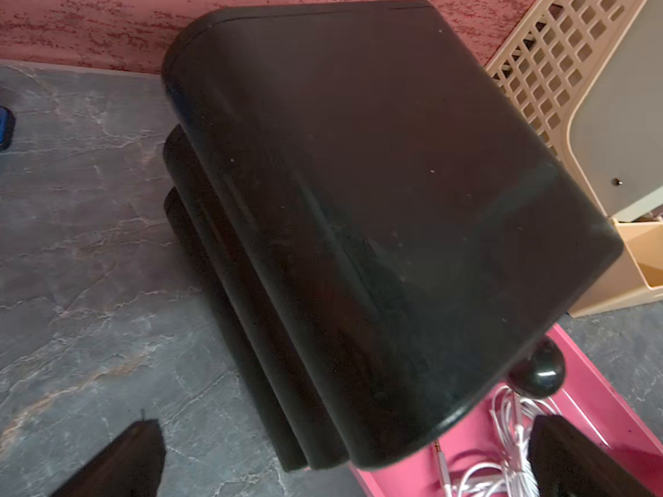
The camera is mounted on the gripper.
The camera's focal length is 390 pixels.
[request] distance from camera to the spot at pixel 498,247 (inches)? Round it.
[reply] Around 7 inches.
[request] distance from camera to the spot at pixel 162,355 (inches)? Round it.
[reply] Around 11 inches.
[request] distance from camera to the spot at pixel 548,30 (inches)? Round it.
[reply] Around 17 inches.
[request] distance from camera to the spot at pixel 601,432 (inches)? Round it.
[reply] Around 11 inches.
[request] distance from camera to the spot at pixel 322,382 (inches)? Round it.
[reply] Around 6 inches.
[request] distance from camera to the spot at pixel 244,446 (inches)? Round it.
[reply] Around 11 inches.
